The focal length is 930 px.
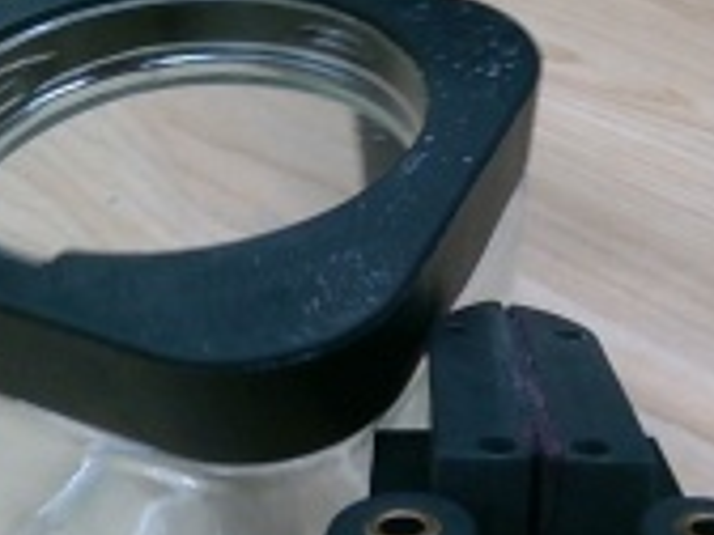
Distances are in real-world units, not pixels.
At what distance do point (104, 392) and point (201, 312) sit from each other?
12 millimetres

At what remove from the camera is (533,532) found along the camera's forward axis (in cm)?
7.9

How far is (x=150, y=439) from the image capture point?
87 millimetres

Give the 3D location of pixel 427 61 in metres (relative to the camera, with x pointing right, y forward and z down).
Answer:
(0.009, 0.114, -0.025)

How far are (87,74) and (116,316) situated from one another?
0.061m

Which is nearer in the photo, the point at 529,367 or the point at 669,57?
the point at 529,367

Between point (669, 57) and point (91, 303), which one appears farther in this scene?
point (669, 57)

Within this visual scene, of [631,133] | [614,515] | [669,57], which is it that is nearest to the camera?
[614,515]

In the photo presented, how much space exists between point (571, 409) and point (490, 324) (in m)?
0.022

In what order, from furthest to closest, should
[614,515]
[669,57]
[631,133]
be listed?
[669,57]
[631,133]
[614,515]

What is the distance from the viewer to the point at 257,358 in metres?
0.078

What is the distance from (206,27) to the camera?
13.3cm

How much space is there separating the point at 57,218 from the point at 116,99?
10.1cm

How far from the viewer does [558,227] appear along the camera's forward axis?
0.221 metres

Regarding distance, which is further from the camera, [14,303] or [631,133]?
[631,133]

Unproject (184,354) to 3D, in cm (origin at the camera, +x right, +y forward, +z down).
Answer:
(-1.4, 7.8, 0.7)

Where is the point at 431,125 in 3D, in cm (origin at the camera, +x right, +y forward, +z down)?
(0.8, 10.4, -1.6)

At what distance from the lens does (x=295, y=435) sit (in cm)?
7.2

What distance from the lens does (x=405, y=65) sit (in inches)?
4.59

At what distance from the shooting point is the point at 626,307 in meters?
0.199

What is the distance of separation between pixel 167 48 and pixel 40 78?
1.8 cm

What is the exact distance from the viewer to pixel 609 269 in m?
0.209

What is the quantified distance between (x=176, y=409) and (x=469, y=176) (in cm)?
3.8
